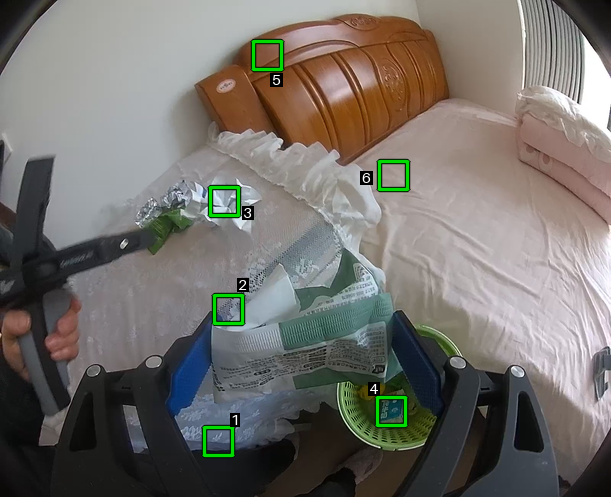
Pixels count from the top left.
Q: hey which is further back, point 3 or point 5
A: Point 5 lies farther out.
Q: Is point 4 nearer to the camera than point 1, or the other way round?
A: Point 1 is nearer the lens.
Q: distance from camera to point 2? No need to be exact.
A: Depth: 26 centimetres.
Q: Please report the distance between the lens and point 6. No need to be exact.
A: 76 centimetres, roughly.
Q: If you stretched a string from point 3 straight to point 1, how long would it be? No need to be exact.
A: approx 50 centimetres
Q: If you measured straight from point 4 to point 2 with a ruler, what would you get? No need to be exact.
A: It's about 51 centimetres.
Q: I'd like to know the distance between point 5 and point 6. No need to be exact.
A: I get 59 centimetres.
